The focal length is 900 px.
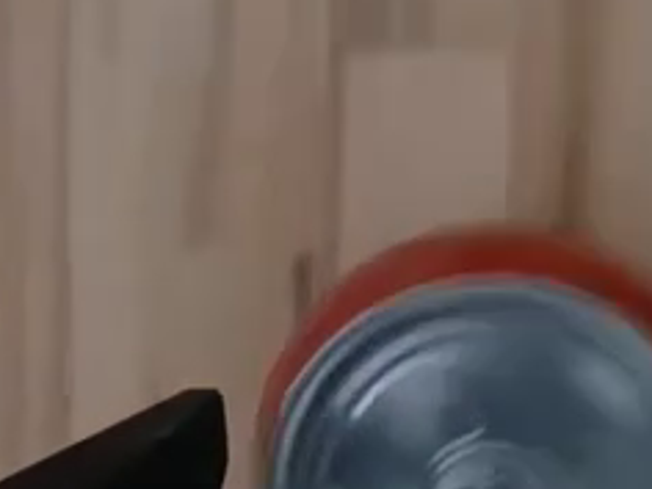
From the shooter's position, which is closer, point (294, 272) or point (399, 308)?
point (399, 308)

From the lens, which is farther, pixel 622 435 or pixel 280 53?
pixel 280 53

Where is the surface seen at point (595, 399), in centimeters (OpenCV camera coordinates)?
(3.2, 1.8, 10.2)

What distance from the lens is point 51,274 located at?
0.250m

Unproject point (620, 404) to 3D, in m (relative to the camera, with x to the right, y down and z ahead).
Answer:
(0.035, 0.019, 0.101)

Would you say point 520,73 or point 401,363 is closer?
point 401,363

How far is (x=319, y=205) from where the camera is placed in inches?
9.16

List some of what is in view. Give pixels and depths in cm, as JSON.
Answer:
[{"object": "orange can", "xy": [495, 484], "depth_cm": 10.4}]

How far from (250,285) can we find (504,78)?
0.084m

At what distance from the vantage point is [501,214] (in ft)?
0.727

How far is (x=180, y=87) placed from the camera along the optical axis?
9.43 inches

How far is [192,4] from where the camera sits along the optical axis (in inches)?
9.38

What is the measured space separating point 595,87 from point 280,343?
0.339ft

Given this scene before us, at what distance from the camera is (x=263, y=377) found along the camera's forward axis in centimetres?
23.8

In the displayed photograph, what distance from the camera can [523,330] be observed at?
0.340 feet

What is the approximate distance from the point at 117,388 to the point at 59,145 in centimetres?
6.5

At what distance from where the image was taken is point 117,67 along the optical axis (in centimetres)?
24.3

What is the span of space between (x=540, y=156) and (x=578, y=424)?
12.7cm
